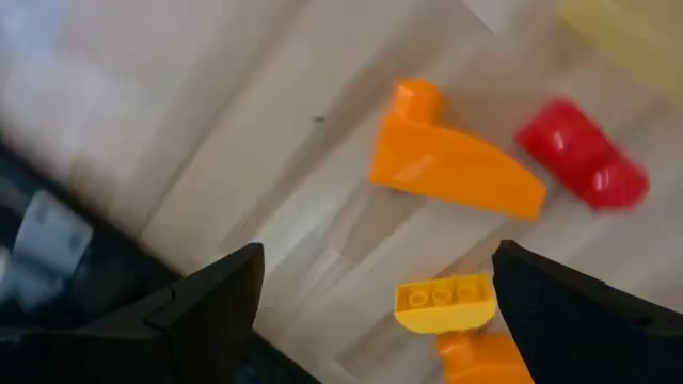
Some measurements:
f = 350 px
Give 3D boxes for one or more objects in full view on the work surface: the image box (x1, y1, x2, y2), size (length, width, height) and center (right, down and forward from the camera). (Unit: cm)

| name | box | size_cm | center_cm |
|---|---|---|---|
| red toy brick | [515, 99, 649, 210] | [5.9, 3.1, 3.9] | [12.6, -2.0, 18.3] |
| yellow plastic object | [369, 80, 545, 220] | [9.3, 5.7, 3.2] | [6.9, -2.6, 19.6] |

